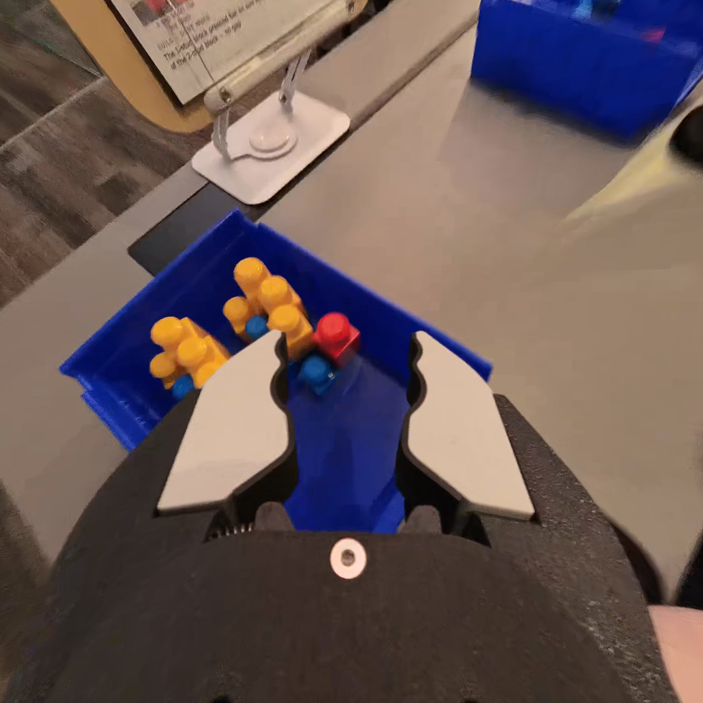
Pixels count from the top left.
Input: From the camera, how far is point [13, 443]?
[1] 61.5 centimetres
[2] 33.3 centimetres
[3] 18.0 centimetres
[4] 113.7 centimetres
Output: 2
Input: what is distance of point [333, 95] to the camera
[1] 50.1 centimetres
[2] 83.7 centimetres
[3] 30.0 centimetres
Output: 1
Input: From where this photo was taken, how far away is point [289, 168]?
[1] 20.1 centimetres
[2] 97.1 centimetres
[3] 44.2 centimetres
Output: 3
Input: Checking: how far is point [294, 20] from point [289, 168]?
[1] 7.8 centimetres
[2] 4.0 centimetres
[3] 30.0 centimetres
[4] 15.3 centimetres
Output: 4
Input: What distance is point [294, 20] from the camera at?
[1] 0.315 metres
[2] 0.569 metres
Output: 1
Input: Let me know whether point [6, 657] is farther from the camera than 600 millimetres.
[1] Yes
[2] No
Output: 1
